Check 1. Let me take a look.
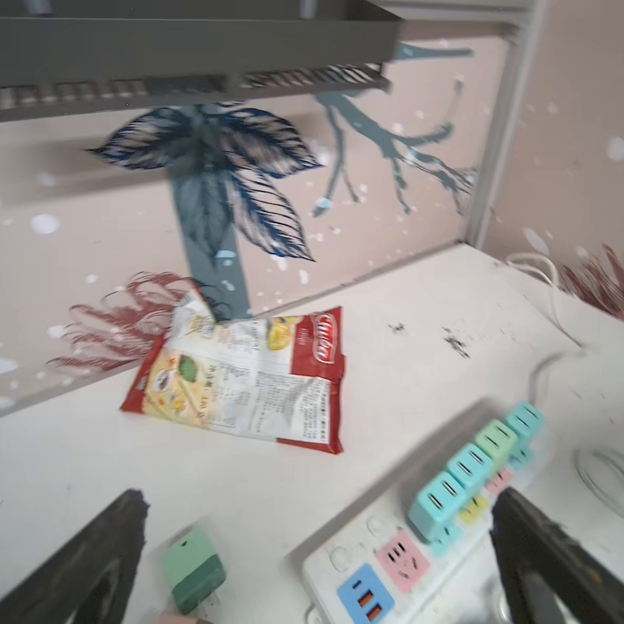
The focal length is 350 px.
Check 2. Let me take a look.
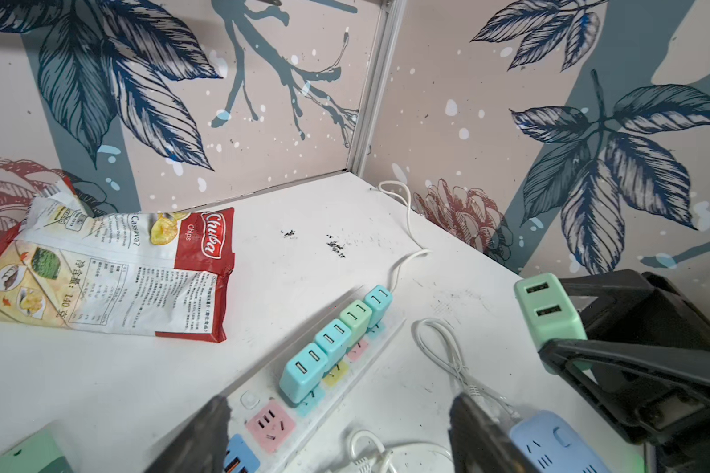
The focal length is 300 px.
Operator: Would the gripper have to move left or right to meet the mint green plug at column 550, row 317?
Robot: Right, judging by the image.
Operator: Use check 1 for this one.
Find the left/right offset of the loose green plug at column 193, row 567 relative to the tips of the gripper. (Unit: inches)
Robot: 4.0 inches left, approximately.
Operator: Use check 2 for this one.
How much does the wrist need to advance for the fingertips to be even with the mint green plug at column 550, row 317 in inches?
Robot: 2.9 inches along the approach axis.
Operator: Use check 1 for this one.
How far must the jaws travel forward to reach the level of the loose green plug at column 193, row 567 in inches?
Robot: 4.4 inches ahead.
